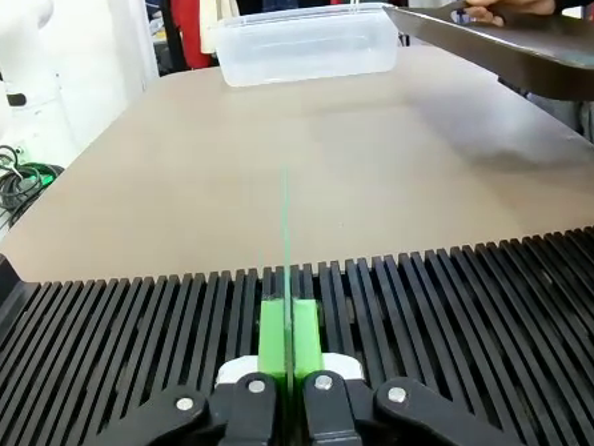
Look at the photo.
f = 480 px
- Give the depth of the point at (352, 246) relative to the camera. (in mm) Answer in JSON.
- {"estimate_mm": 321}
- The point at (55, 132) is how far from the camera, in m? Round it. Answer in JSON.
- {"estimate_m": 0.87}
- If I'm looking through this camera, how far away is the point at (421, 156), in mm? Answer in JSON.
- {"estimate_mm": 447}
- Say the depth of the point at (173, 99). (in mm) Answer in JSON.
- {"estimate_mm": 767}
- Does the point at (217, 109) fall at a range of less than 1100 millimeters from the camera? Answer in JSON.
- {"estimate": true}
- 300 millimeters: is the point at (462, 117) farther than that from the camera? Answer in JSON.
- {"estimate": true}
